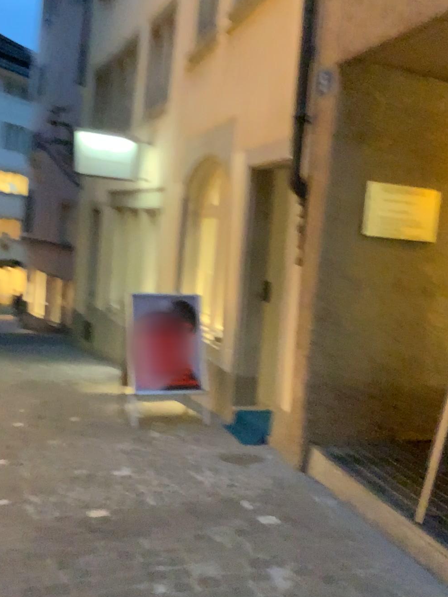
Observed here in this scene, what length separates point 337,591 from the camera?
114 inches

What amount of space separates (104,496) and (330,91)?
2706 mm

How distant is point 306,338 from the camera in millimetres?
4399

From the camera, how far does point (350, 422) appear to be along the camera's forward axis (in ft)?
15.2

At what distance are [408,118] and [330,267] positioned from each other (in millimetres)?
1065

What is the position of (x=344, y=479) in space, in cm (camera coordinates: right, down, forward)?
(71, 107, 422)

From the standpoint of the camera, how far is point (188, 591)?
285cm

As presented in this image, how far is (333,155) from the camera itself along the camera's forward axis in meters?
4.38

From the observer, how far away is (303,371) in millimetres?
4447

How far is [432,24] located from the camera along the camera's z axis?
3442 millimetres

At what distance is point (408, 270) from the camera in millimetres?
4667

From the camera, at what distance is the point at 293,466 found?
4612 mm

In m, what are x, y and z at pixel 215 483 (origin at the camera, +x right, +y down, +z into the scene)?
(-0.05, 1.09, 4.23)

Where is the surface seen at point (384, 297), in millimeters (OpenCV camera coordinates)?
(1033, -6, 4618)
